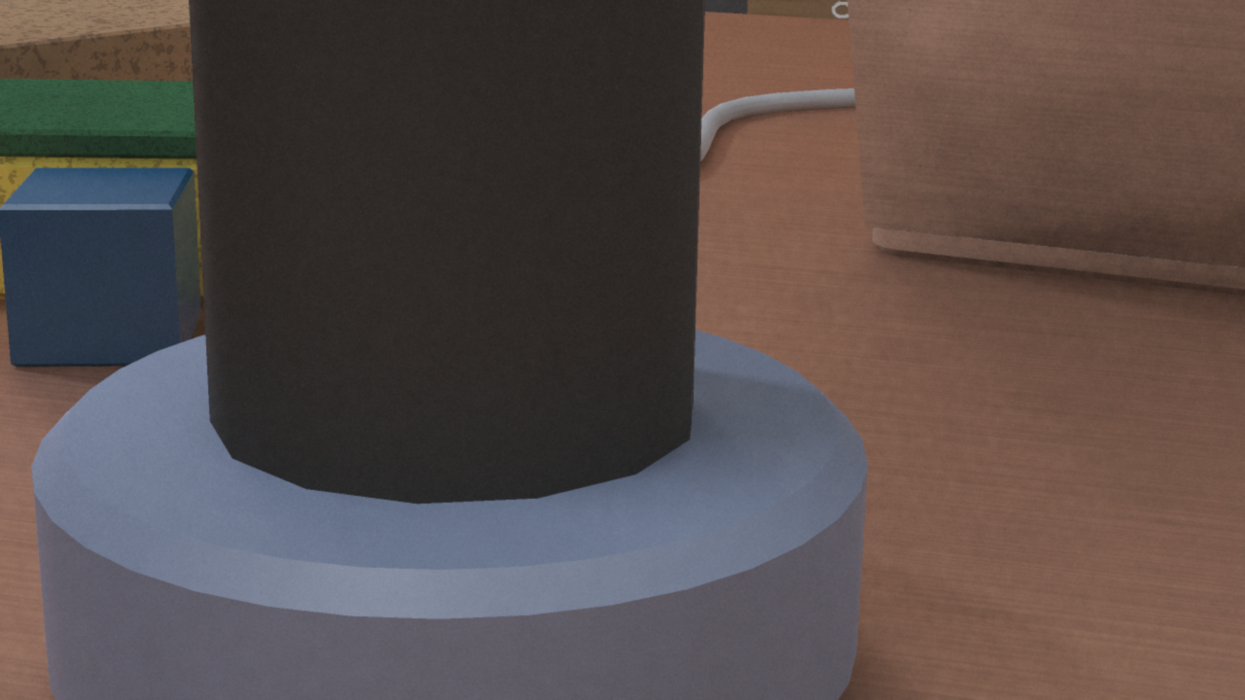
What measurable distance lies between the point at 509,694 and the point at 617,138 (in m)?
0.07

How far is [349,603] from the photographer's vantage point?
21.8 centimetres

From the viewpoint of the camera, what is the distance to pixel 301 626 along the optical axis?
0.22m

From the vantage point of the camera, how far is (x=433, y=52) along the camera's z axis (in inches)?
8.70

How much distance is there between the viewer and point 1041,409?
377mm

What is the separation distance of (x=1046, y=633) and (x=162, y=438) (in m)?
0.13

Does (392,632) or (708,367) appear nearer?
(392,632)

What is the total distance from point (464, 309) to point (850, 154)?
0.37 m

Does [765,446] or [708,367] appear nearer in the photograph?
[765,446]

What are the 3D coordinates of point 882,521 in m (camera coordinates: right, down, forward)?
(0.042, 0.028, 0.324)

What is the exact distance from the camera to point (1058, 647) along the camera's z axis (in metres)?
0.28

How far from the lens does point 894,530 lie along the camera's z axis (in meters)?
0.32

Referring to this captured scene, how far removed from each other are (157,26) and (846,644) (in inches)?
12.35

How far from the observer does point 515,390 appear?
23.5 cm

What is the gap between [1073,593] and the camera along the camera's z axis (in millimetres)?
299

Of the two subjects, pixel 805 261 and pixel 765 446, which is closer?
pixel 765 446

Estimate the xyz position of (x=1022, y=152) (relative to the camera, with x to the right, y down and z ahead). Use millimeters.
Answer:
(89, -44, 447)
